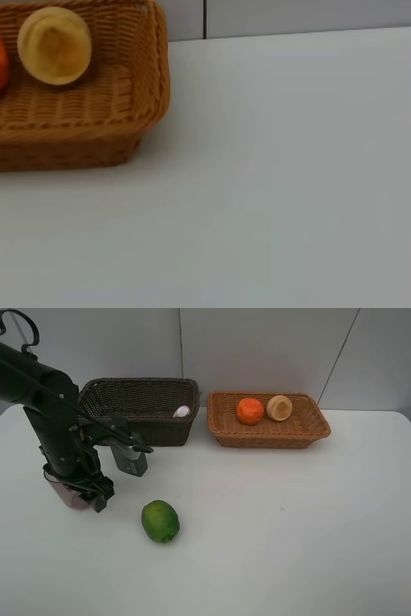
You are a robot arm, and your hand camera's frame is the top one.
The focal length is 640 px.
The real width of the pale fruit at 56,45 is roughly 0.063 m.
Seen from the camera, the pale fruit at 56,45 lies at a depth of 0.562 m.
